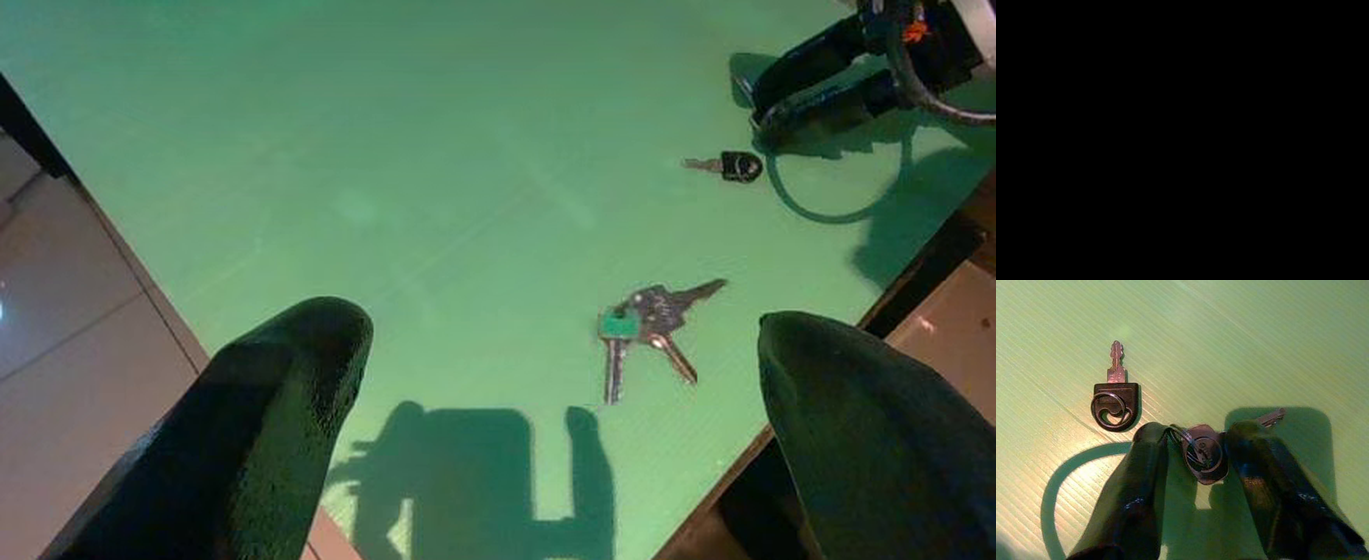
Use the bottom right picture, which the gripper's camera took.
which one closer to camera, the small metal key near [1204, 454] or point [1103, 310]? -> small metal key near [1204, 454]
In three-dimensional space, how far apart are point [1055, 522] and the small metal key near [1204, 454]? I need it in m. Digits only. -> 0.080
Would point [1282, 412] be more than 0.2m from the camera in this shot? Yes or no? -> no
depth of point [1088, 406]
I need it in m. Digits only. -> 0.124
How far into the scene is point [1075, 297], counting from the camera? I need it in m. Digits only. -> 0.142
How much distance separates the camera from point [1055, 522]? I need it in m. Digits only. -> 0.114
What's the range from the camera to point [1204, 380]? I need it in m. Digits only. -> 0.128
